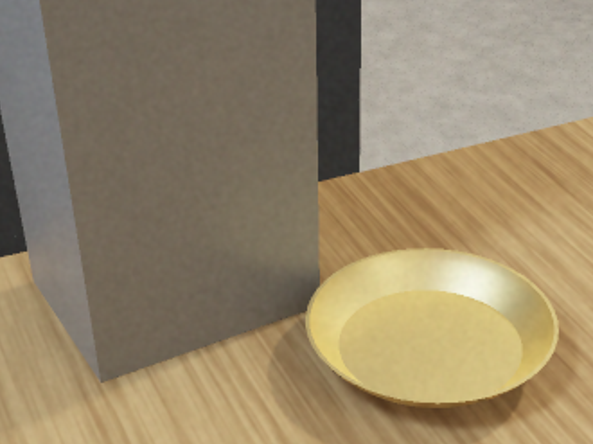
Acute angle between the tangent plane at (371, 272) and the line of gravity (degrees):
40
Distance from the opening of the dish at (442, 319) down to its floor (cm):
1.4
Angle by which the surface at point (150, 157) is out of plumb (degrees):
0
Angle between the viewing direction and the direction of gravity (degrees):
57
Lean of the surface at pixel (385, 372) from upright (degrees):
90
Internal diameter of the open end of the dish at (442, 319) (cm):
10.3
